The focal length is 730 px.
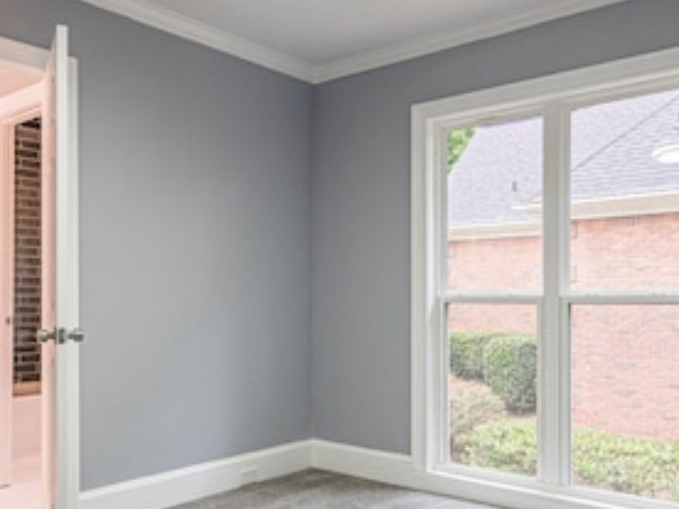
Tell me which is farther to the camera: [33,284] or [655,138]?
[33,284]

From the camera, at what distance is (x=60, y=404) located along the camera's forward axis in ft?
8.86

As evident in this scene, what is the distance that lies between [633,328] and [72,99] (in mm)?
2854

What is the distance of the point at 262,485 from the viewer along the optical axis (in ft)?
13.5

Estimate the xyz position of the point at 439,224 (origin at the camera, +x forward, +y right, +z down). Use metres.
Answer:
(4.22, 0.56, -0.16)

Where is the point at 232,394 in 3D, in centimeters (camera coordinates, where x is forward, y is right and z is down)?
(412, -62, 81)

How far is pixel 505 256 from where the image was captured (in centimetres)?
399

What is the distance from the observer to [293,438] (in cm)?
451

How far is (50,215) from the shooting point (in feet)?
9.39

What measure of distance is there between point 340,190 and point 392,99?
633 mm

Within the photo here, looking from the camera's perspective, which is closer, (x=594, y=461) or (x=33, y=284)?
(x=594, y=461)

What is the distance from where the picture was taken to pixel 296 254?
15.1 ft

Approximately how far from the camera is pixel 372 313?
4.38 meters

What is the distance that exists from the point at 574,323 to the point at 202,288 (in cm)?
196

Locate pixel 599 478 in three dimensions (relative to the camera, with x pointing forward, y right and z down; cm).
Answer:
(362, 126, 110)

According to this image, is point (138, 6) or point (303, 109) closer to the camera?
point (138, 6)

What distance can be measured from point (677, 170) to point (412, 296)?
149 centimetres

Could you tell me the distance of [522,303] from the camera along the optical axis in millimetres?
3903

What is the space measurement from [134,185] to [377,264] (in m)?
1.52

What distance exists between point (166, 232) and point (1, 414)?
62.7 inches

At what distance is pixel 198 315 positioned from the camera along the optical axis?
3.95 metres
